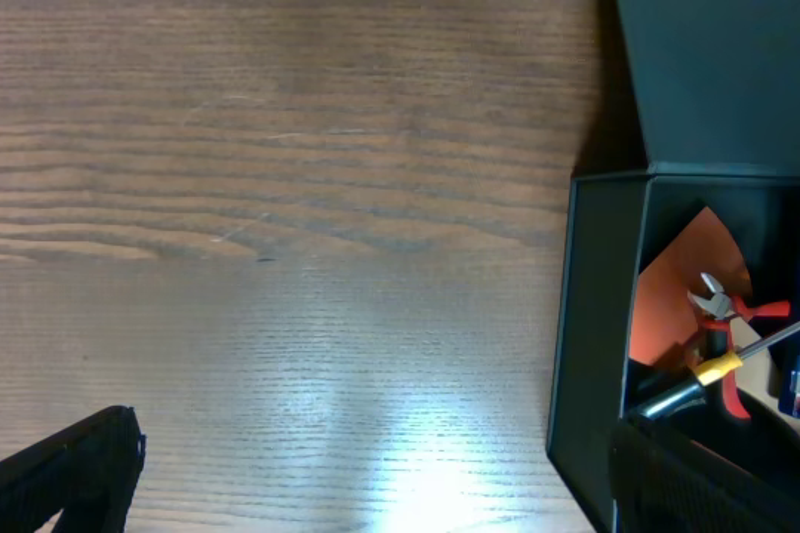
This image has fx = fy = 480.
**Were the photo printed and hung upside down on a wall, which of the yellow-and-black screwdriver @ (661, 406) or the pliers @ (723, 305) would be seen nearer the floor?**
the pliers

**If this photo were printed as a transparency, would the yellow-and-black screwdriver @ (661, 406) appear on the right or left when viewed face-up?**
right

